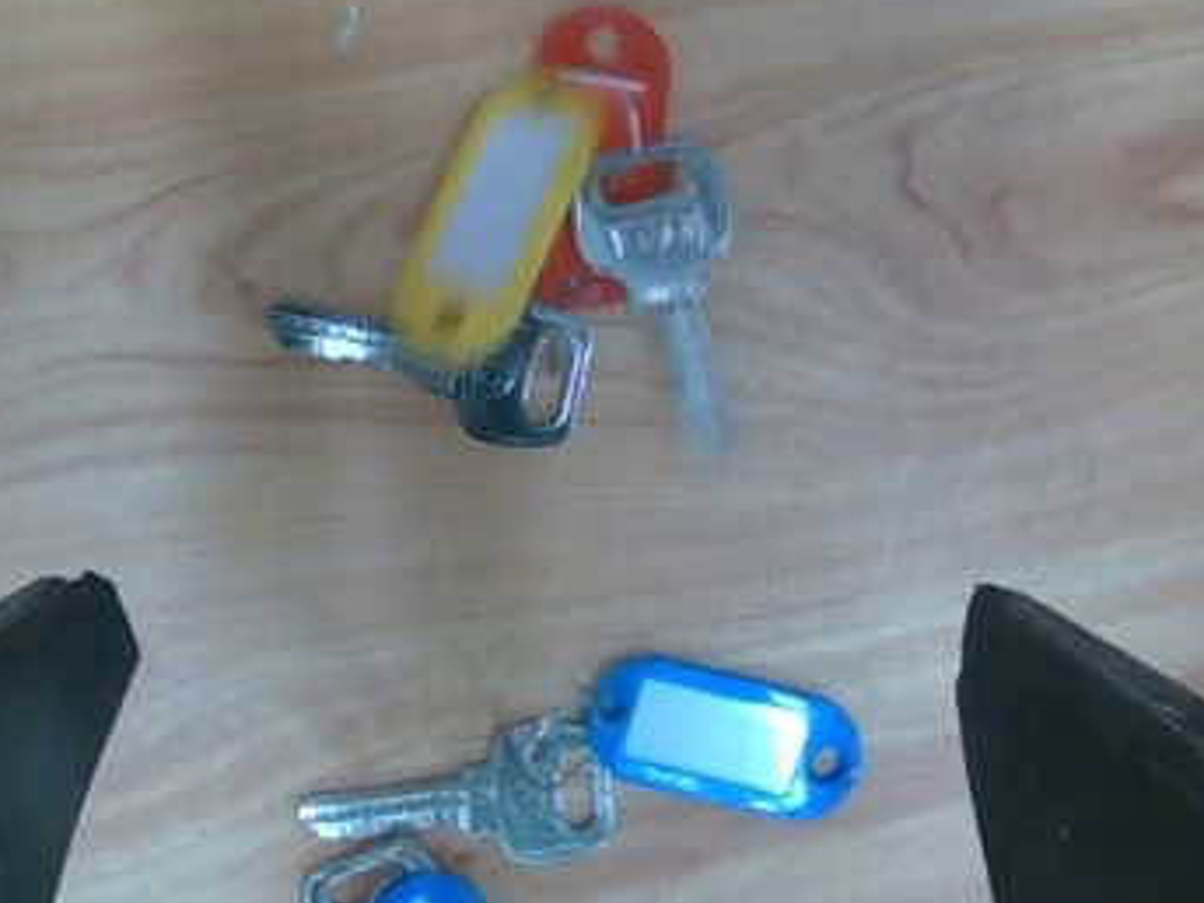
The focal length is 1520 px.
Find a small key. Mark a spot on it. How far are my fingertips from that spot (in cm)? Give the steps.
Where the fingertips would meet: pixel (527, 618), depth: about 14.9 cm
Small key: pixel (498, 803), depth: about 25.9 cm
Forward = object depth - fingertip depth = 25.9 - 14.9 = 11.0 cm
Right of the fingertips: about -0.6 cm
Down from the fingertips: about 4.5 cm
Distance = sqrt(forward^2 + right^2 + down^2) = sqrt(11.0^2 + (-0.6)^2 + 4.5^2) = 11.9 cm
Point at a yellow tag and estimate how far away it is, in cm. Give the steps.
Position in the image: (540, 120)
Edges: (436, 351), (559, 80)
Span in pixels = sqrt((559 - 436)^2 + (351 - 80)^2) = 298 px
Actual span: about 4.7 cm
Depth = focal length * actual span / span in pixels = 1520 * 4.7 / 298 = 24.0 cm
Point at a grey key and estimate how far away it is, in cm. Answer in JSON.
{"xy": [397, 855], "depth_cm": 25.8}
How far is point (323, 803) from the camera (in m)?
0.26
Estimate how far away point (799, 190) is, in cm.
25.3
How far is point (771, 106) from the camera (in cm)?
25.1
